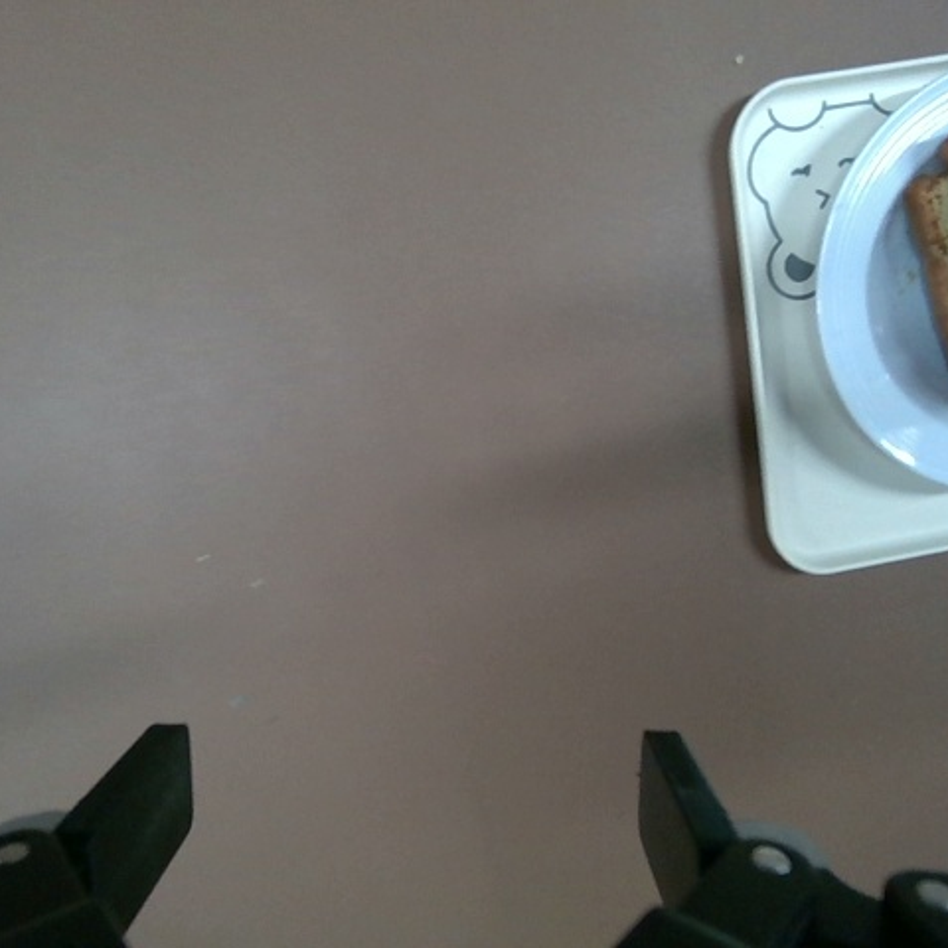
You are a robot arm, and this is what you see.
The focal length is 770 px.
the plate at (885, 376) alignment move from the gripper's centerline (inches):
9.2 right; 3.8 up
TCP to the plate at (885, 376) along tool axis (inches):
9.8
